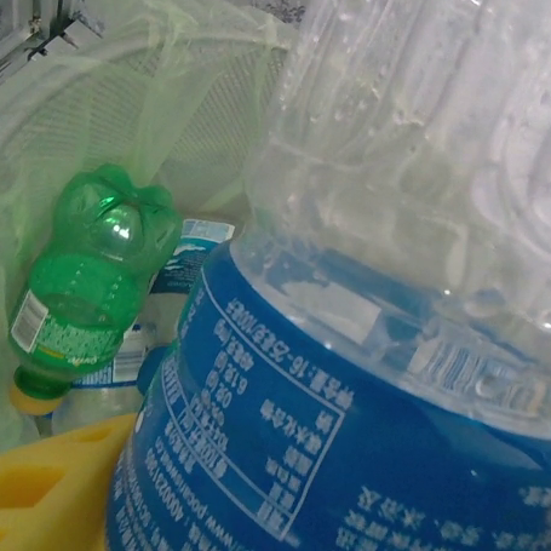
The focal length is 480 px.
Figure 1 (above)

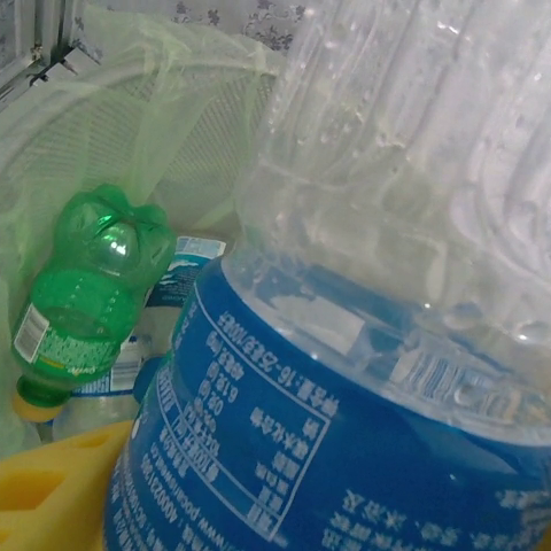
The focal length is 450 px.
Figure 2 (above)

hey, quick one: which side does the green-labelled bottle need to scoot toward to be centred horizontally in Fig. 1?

right

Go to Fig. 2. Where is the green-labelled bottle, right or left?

left

